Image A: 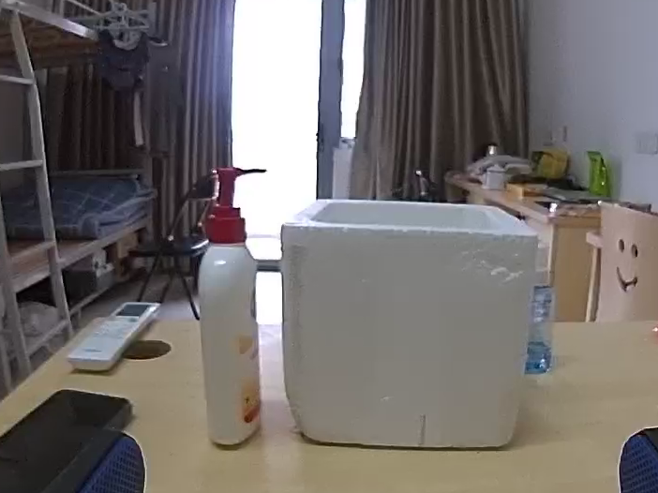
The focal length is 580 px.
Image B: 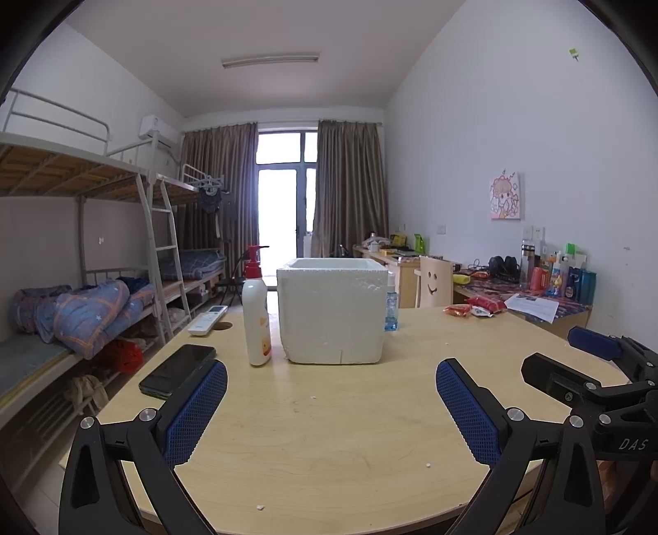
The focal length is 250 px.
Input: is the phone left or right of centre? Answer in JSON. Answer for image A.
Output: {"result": "left"}
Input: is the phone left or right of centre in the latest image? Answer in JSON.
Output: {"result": "left"}
